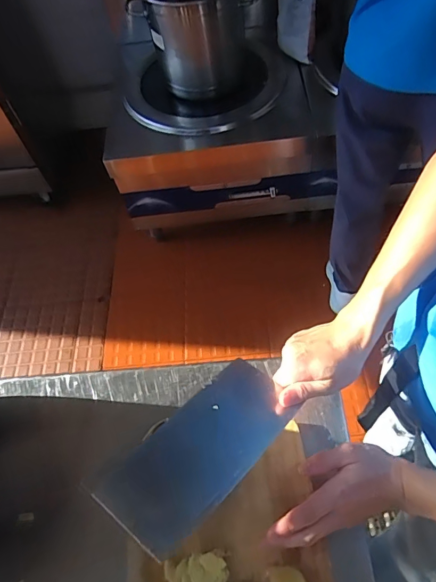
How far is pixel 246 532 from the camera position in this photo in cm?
43.1

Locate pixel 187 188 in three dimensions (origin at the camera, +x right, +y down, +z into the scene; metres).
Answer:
(-0.096, -0.337, 1.387)

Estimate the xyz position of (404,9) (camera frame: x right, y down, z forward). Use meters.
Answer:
(0.302, -0.450, 0.657)

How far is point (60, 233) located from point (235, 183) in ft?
2.764

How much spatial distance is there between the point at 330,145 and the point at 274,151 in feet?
0.581

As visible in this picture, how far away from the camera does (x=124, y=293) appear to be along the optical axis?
1570mm

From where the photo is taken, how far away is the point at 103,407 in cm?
54.8

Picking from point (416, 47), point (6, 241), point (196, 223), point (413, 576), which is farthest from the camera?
point (6, 241)

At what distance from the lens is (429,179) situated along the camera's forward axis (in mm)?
408

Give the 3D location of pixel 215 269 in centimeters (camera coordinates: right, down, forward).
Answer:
(-0.5, -8.2, 161.8)

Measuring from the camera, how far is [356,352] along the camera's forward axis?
0.431m

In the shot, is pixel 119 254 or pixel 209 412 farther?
pixel 119 254

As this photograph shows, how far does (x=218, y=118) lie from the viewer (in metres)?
1.275

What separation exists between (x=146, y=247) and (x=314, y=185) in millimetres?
669

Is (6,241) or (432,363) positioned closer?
(432,363)

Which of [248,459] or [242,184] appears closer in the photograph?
[248,459]

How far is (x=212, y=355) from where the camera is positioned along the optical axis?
4.585 ft

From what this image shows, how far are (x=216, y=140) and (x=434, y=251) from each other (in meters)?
0.962

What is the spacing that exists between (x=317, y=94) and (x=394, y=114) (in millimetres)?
570

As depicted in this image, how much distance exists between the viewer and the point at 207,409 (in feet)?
1.357

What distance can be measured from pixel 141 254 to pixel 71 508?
3.902 feet

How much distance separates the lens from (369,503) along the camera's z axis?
1.292ft

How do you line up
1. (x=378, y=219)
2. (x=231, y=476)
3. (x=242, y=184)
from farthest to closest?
1. (x=242, y=184)
2. (x=378, y=219)
3. (x=231, y=476)
